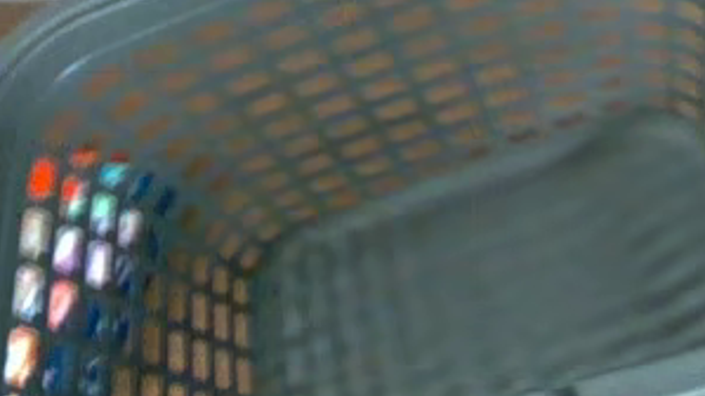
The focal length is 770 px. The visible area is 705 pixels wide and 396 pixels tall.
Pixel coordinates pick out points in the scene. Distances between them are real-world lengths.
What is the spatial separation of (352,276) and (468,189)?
0.361ft

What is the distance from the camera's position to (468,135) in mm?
576

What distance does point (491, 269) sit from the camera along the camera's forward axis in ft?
1.781

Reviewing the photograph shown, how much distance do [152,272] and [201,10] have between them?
172 mm

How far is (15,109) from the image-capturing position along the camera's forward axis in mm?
442

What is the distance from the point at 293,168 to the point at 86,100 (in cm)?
15.8

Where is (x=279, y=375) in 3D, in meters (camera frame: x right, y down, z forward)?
(-0.050, 0.130, 0.573)

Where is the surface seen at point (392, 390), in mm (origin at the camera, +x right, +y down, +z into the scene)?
(30, 133, 532)

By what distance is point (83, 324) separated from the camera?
0.445 metres

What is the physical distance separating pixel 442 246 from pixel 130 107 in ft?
0.769

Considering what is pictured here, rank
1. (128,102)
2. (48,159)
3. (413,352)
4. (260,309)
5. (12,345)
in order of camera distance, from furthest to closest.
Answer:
(260,309) > (413,352) > (128,102) > (48,159) > (12,345)

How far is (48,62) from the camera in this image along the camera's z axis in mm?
447

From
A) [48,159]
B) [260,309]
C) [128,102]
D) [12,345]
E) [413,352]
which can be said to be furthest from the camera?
[260,309]

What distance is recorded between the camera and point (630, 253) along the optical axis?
0.505 meters

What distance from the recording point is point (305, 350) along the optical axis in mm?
576

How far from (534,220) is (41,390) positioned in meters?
0.328

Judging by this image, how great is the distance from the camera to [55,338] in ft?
1.386

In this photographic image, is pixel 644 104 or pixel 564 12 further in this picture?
pixel 644 104

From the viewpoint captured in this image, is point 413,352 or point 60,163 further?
point 413,352

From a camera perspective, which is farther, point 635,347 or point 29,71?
point 635,347

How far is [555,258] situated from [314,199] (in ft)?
0.630

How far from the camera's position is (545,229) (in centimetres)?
54.0

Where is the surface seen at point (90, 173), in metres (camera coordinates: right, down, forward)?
(-0.152, -0.015, 0.480)
